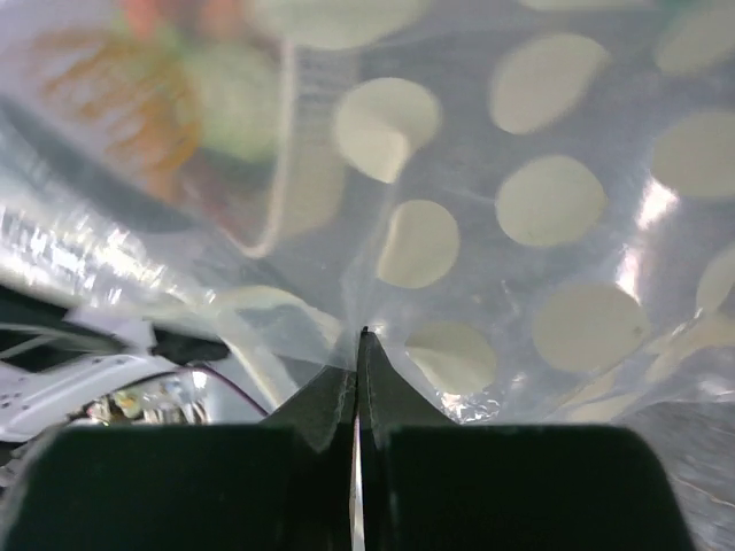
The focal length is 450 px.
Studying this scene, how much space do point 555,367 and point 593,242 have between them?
7.2cm

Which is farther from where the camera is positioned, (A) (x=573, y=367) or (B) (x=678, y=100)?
(A) (x=573, y=367)

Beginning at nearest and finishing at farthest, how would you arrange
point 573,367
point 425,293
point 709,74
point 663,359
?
point 709,74
point 663,359
point 573,367
point 425,293

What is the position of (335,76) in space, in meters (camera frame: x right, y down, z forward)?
(-0.019, -0.130, 0.289)

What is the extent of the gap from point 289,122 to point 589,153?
191mm

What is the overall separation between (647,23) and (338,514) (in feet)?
0.83

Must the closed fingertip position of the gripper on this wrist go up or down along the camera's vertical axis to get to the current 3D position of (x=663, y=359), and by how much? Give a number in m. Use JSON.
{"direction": "down", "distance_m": 0.021}

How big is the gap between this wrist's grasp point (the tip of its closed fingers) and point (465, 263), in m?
0.14

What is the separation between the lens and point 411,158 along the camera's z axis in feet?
0.91

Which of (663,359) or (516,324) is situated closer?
(663,359)

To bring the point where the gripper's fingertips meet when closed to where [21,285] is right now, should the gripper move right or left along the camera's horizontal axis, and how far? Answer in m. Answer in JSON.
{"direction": "left", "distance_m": 0.198}

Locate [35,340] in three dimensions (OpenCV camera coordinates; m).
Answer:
(-0.181, 0.035, 0.243)

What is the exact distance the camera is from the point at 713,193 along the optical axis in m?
0.20

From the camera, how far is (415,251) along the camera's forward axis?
0.28 meters

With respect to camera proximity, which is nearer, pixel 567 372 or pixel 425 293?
pixel 567 372

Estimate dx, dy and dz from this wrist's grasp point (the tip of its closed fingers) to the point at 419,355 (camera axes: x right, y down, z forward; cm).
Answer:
(3.6, 2.8, 13.2)

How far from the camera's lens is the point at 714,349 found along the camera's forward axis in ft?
0.68

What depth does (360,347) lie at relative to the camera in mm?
125

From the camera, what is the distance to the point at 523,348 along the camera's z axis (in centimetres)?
25.7

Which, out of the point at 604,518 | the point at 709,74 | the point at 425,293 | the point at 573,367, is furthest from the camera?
the point at 425,293

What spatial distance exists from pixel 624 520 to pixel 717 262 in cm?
23.0

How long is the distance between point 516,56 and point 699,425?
0.693ft

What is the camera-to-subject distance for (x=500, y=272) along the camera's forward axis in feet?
0.86

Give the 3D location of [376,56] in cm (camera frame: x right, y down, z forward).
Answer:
(0.7, -13.6, 27.7)

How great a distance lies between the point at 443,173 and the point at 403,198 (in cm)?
2.9

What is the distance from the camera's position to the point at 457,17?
25.5 cm

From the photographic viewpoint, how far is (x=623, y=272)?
0.23 meters
